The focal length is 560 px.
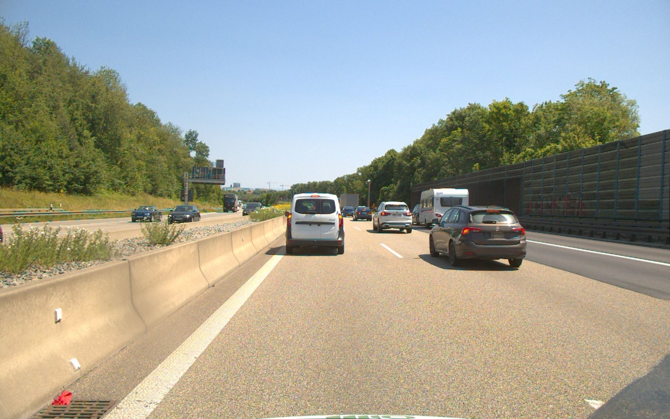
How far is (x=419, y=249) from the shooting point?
60.7ft

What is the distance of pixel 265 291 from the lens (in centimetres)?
950

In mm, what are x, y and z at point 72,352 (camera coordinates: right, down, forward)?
(-2260, 1174, 4741)

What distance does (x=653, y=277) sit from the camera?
39.1 ft

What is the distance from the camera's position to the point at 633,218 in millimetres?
28288

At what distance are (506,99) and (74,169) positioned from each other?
170 ft

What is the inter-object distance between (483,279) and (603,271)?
3521 mm

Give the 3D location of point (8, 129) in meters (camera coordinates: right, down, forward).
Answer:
(-31.30, -6.91, 53.11)

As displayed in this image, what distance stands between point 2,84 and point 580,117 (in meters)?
62.5

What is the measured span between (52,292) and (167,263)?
3.37 meters

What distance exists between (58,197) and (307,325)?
57.6 meters

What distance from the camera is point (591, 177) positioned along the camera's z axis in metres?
32.9

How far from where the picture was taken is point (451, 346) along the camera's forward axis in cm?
602

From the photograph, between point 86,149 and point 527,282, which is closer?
point 527,282

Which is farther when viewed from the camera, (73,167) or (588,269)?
(73,167)

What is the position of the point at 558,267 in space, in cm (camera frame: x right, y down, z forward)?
(523, 141, 1352)

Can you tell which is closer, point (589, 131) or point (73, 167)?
point (589, 131)

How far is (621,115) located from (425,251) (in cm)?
4106

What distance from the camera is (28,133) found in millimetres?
59451

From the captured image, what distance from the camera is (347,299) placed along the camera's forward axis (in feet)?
28.8

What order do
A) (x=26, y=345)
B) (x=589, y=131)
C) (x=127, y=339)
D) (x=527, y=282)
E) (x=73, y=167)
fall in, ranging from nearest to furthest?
(x=26, y=345) → (x=127, y=339) → (x=527, y=282) → (x=589, y=131) → (x=73, y=167)

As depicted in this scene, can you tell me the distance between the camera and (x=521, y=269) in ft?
43.0

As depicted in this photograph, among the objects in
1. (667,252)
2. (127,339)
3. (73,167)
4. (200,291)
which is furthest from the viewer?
(73,167)
